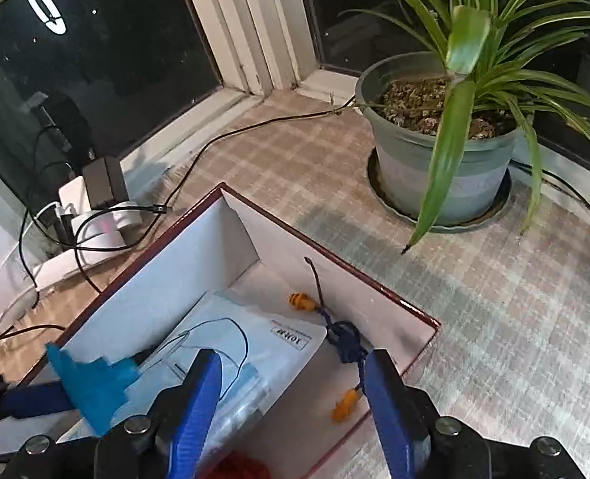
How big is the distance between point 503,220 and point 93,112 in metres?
0.506

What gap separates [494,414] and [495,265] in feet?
0.435

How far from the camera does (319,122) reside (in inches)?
17.91

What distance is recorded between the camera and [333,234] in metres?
0.339

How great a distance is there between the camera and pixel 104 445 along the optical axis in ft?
0.206

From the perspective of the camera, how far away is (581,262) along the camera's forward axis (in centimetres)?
25.7

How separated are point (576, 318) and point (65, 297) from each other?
550 millimetres

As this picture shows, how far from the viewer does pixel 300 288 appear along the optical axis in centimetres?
29.5

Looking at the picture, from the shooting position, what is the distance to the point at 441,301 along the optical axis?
0.897 ft

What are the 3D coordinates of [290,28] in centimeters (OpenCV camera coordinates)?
(-0.6, -30.5, 44.5)

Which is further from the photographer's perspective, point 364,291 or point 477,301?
point 477,301

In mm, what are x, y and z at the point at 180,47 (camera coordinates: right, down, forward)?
(-166, -286, 447)

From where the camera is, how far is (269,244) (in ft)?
0.899

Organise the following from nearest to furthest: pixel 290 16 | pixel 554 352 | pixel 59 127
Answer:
pixel 554 352 < pixel 59 127 < pixel 290 16

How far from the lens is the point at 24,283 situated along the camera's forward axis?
35.9cm

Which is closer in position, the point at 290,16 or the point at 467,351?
the point at 467,351

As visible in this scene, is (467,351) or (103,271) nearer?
(467,351)

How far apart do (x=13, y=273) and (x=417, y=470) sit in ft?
1.563

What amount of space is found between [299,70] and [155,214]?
30.3 centimetres

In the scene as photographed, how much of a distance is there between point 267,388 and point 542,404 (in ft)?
0.690

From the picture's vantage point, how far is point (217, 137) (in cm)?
47.5

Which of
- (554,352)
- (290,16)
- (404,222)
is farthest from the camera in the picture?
(290,16)

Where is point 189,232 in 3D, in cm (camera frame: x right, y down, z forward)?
(-7.9, -0.6, 25.8)
